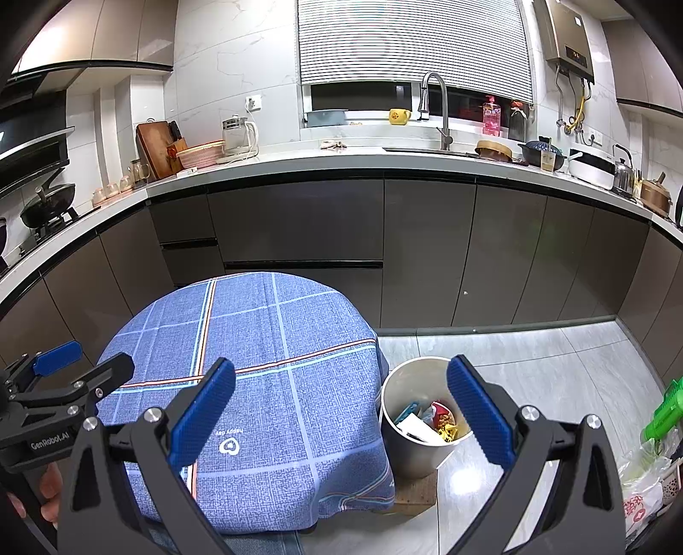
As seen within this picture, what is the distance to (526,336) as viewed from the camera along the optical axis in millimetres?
1095

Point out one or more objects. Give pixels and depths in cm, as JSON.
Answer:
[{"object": "wooden board", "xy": [414, 491], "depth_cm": 44.1}, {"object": "beige waste bin", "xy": [410, 444], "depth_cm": 35.3}]

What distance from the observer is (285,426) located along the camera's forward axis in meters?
0.285

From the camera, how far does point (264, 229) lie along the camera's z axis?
959 mm

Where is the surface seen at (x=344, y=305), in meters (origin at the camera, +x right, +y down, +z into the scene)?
(0.004, 0.039, 0.493)

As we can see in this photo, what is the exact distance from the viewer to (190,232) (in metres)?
0.986

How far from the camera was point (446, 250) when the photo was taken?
37.03 inches

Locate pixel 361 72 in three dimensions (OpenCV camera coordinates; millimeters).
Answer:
(103, -1154, 1085)

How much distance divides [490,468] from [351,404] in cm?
72.7

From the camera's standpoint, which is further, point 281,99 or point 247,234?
point 281,99

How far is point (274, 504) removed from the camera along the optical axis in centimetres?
19.6

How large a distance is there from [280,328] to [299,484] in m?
0.274

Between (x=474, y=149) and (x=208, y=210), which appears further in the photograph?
(x=474, y=149)

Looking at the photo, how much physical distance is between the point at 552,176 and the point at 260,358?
1.119 m

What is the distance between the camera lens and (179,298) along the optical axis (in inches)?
21.02

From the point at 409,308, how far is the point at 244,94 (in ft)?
4.723

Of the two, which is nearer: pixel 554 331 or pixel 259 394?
pixel 259 394

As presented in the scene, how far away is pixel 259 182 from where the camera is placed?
0.864m
